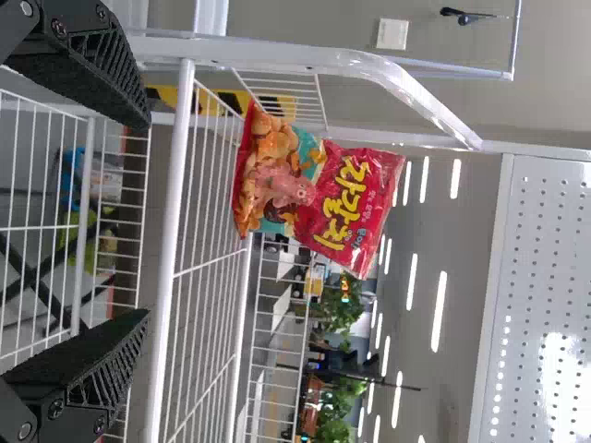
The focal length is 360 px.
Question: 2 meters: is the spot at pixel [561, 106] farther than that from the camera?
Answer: No

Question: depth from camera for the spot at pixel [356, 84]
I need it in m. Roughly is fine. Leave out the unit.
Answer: 1.50

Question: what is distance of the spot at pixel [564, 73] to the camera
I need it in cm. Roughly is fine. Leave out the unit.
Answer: 137

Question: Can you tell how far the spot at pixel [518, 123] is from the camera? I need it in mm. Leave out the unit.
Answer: 1401

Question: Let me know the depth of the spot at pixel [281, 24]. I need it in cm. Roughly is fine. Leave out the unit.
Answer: 155

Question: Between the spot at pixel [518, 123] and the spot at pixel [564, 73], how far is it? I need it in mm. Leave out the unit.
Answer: 245

